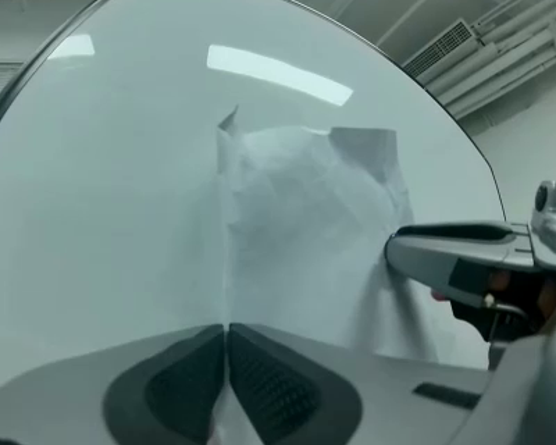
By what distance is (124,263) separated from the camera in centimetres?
8.7

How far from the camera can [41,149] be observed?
0.239ft

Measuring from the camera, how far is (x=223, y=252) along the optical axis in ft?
0.390

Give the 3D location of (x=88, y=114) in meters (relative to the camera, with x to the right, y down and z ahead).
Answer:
(-0.120, -0.074, 0.092)

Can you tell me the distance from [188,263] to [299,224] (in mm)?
75

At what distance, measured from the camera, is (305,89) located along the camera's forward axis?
0.195m

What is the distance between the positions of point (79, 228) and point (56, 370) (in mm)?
93

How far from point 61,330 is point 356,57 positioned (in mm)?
469

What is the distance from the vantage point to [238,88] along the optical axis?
15.6 cm

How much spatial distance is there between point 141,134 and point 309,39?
11.03 inches

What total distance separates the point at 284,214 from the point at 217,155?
0.058 m

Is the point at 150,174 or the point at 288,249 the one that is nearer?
the point at 150,174

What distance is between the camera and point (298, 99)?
18.4 centimetres

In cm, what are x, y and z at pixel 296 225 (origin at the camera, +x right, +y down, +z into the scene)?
(1.2, 0.2, 14.0)

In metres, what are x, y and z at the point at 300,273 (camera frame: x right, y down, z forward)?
(0.015, 0.033, 0.136)

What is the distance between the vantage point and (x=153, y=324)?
8.6cm

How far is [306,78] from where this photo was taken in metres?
0.204

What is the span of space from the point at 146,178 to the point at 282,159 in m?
0.089

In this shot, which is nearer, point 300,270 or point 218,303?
point 218,303

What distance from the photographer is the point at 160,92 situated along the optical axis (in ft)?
0.399

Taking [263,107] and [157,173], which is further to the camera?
[263,107]
